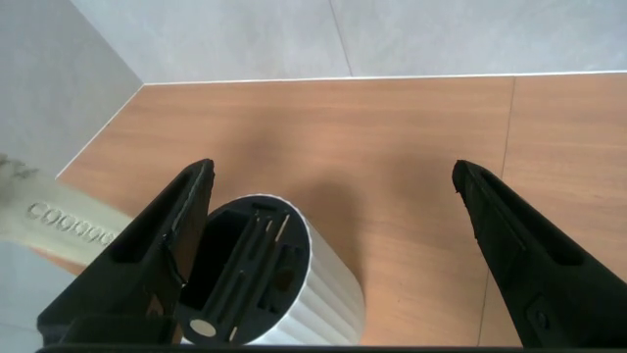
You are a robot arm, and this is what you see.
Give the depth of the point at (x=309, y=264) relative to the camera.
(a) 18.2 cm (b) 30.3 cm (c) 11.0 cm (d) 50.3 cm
b
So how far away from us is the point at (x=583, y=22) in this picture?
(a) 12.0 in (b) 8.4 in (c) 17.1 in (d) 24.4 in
c
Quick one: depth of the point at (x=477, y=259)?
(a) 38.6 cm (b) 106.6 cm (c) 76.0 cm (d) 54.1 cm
a
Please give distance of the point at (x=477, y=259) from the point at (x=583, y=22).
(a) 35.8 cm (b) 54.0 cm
a
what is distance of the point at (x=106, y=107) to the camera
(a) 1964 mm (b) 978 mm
b
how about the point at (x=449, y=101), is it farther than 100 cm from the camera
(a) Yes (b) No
b
